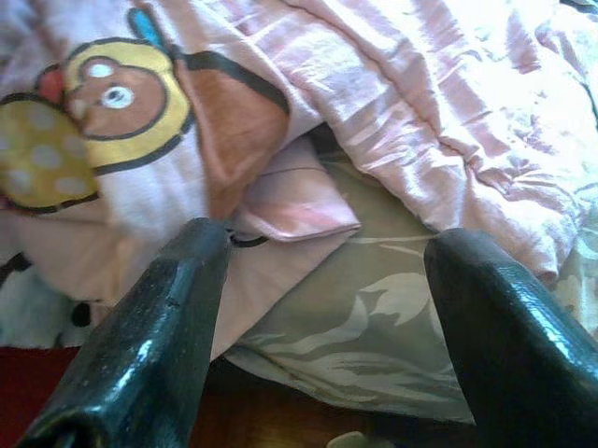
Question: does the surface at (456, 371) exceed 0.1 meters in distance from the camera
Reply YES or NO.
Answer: NO

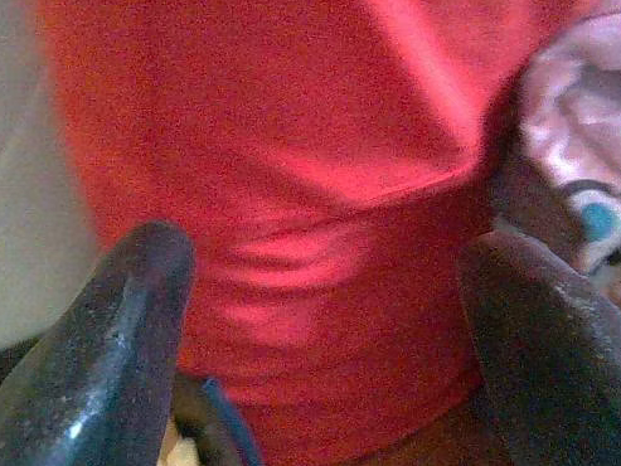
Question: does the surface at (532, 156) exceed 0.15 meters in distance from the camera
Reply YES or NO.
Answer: YES

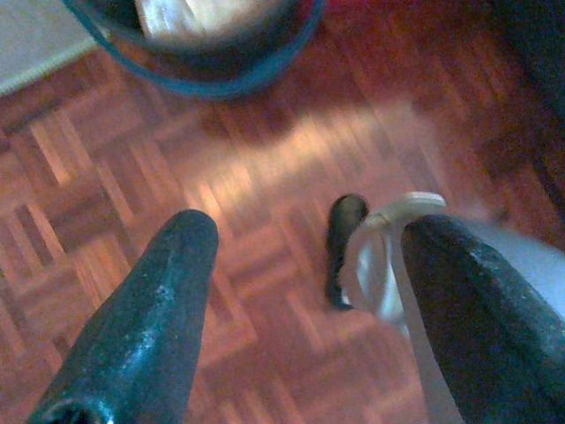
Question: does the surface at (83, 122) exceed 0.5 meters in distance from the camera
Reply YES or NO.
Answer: YES

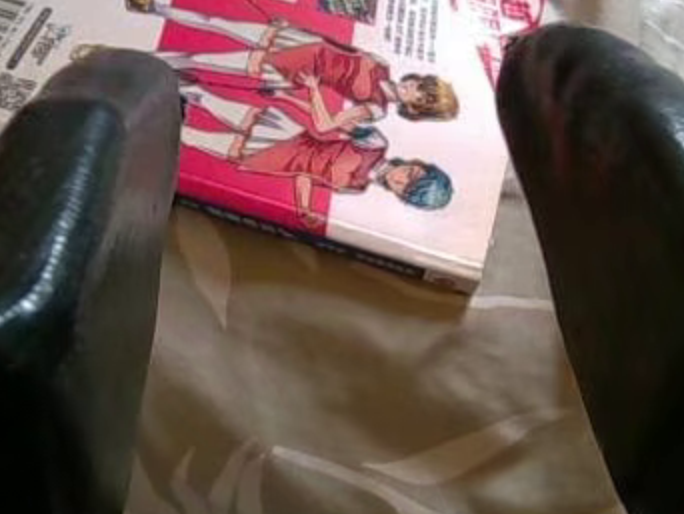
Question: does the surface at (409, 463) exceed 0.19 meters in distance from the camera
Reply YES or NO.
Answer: YES

